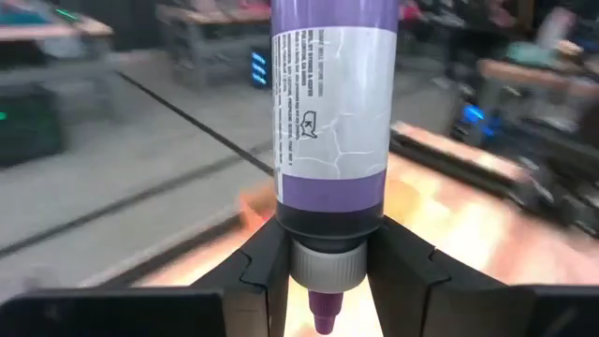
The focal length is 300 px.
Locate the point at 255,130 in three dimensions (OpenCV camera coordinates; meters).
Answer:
(-0.453, -0.397, 2.954)

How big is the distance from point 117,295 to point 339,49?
65 mm

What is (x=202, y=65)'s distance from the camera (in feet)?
11.716

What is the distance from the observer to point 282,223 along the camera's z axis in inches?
3.53

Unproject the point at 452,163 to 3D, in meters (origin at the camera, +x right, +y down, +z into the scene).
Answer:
(0.382, -0.020, 0.763)

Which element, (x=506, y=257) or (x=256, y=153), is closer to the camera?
(x=506, y=257)

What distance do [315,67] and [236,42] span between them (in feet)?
12.947

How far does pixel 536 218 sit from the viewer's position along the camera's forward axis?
1.944 feet

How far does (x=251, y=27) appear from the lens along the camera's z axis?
11.860ft

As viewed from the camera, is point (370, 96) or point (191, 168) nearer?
point (370, 96)

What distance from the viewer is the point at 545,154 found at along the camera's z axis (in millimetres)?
521

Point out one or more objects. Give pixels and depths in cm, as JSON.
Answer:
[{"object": "purple bottle", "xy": [332, 103], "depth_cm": 7.5}]

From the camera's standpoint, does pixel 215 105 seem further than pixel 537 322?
Yes

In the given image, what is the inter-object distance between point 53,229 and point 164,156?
0.928 m

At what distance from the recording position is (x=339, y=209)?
0.081 meters

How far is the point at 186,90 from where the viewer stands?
3.831 metres

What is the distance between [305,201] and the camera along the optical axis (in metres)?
0.083

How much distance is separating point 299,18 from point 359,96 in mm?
24
